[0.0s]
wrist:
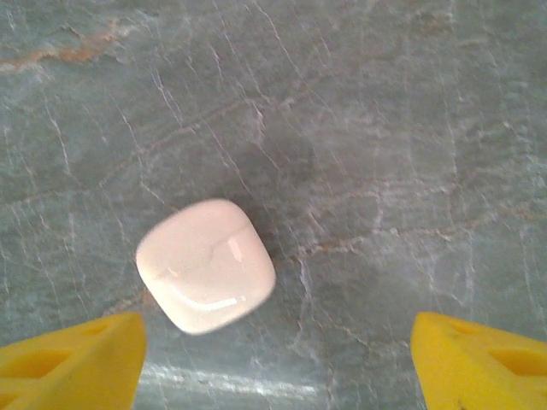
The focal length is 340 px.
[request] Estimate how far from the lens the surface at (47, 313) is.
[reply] approx. 140 mm
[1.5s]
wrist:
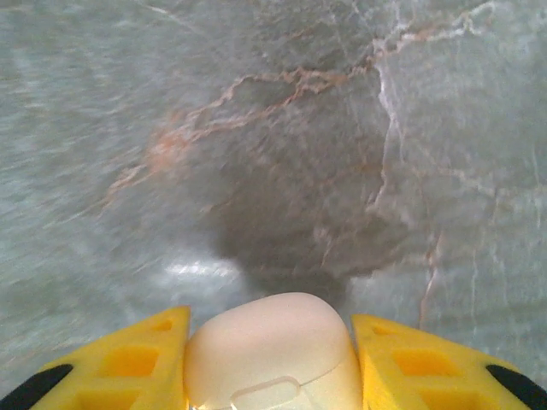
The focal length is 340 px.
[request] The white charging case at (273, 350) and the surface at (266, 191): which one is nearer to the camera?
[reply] the white charging case at (273, 350)
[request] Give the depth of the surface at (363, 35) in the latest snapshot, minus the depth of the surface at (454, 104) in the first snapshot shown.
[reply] -53 mm
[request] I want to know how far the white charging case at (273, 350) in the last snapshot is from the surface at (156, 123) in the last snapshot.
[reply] approx. 67 mm
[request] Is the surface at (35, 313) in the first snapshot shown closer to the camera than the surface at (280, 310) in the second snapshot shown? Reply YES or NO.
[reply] NO
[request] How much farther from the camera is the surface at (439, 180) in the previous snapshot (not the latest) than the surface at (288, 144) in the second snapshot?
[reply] 43 mm
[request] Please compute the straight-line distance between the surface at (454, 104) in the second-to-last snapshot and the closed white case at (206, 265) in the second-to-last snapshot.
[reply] approx. 115 mm
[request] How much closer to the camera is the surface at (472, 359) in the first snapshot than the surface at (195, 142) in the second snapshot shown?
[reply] 29 mm
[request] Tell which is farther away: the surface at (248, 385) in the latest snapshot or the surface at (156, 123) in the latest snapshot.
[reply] the surface at (156, 123) in the latest snapshot
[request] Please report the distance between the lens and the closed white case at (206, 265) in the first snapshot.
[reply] approx. 120 mm
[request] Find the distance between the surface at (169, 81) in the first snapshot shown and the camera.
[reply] approx. 131 mm
